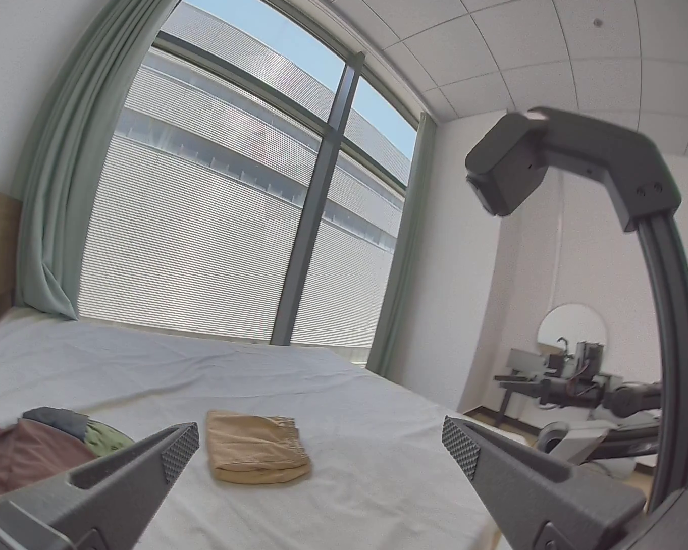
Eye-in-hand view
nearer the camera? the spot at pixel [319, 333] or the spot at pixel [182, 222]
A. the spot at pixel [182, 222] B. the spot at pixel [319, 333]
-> A
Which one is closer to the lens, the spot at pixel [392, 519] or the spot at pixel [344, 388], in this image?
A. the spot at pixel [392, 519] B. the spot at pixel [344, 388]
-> A
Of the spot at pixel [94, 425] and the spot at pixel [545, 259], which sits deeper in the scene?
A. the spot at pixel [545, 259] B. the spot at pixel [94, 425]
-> A
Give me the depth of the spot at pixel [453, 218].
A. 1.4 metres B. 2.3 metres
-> B
